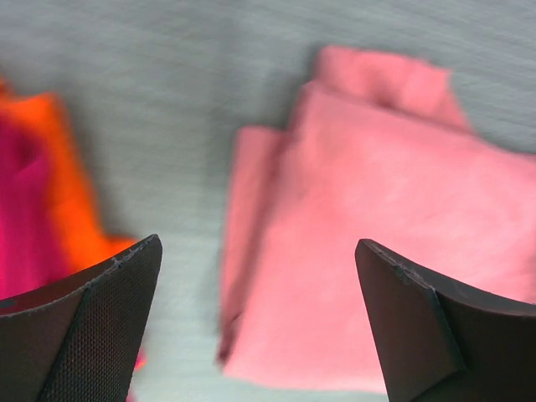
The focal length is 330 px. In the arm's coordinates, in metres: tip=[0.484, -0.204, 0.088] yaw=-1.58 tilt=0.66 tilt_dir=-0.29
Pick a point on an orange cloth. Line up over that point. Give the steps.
Orange cloth: pixel (86, 244)
Where the gripper would land: (240, 206)
Gap right in the picture ~ -0.089 m
Gap up in the picture ~ -0.013 m
Picture right, in the arm's axes = (cos(yaw), sin(yaw)) = (cos(-1.58), sin(-1.58)) = (-0.009, -1.000)
Picture up, in the arm's axes = (-sin(yaw), cos(yaw)) = (1.000, -0.009)
Move = gap right * picture right + gap up * picture up = -0.089 * (-0.009, -1.000) + (-0.013) * (1.000, -0.009) = (-0.012, 0.089) m
Target = tip + move = (0.484, -0.204) + (-0.012, 0.089) = (0.472, -0.115) m
Length of the move = sqrt((-0.012)**2 + 0.089**2) = 0.090 m
Lined up before moving (within 0.02 m)? 0.090 >= 0.02, so no
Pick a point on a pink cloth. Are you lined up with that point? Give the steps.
Pink cloth: pixel (380, 159)
Where the gripper would land: (240, 206)
Gap right in the picture ~ 0.091 m
Gap up in the picture ~ 0.030 m
Picture right, in the arm's axes = (cos(yaw), sin(yaw)) = (cos(-1.58), sin(-1.58)) = (-0.009, -1.000)
Picture up, in the arm's axes = (-sin(yaw), cos(yaw)) = (1.000, -0.009)
Move = gap right * picture right + gap up * picture up = 0.091 * (-0.009, -1.000) + 0.030 * (1.000, -0.009) = (0.029, -0.091) m
Target = tip + move = (0.484, -0.204) + (0.029, -0.091) = (0.513, -0.295) m
Length of the move = sqrt(0.029**2 + (-0.091)**2) = 0.096 m
Lined up (within 0.02 m)? 0.096 >= 0.02, so no
